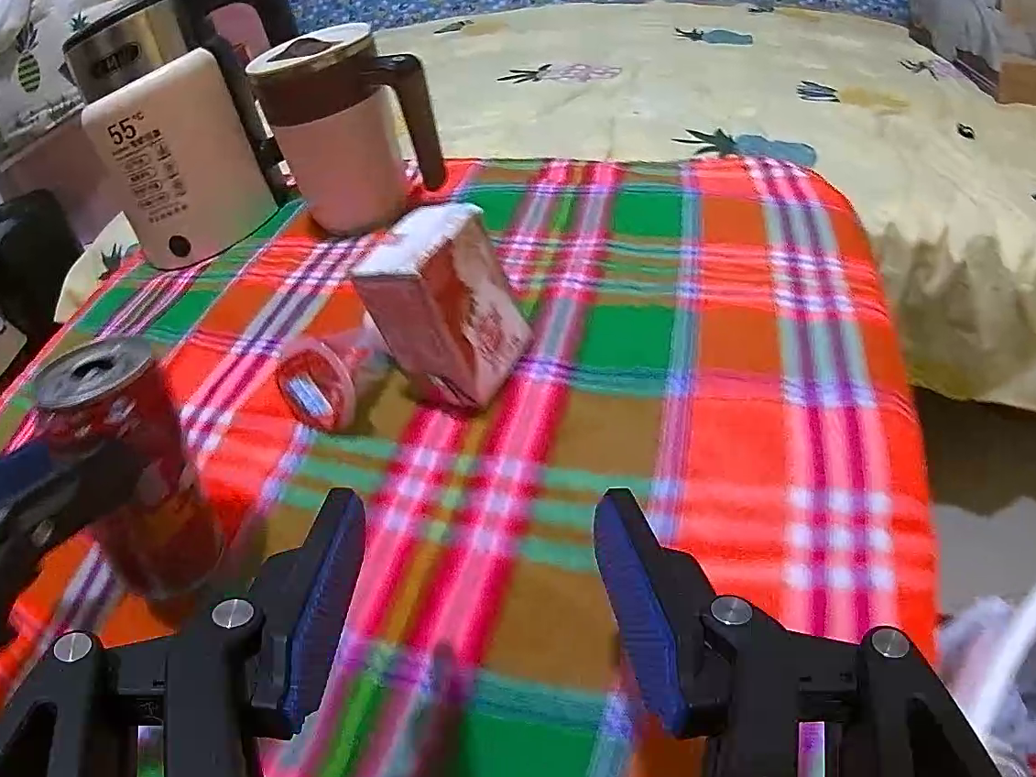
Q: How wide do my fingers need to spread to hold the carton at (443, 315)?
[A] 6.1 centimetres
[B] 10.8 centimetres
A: [A]
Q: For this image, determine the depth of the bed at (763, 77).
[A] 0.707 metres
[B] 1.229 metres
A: [A]
